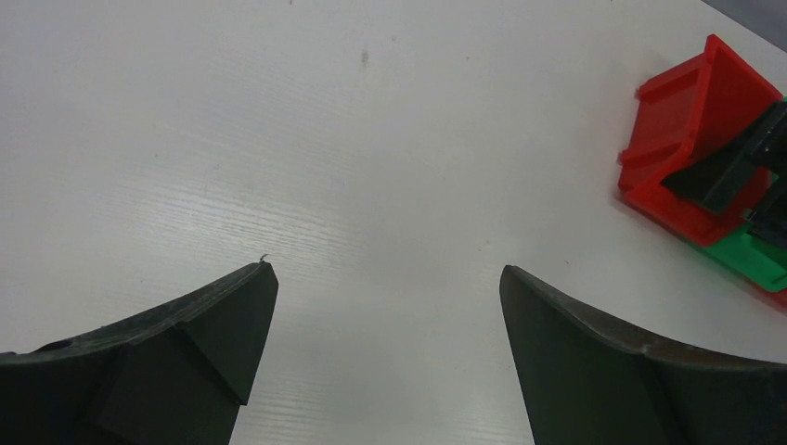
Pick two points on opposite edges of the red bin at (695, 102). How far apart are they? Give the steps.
Actual size ≈ 19.0 cm
Edge pixels: (649, 215), (753, 69)
Size in the image = √((753 - 649)² + (215 - 69)²) = 179 px
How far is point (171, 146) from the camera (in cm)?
28.4
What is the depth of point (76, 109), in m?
0.266
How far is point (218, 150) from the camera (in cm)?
29.4
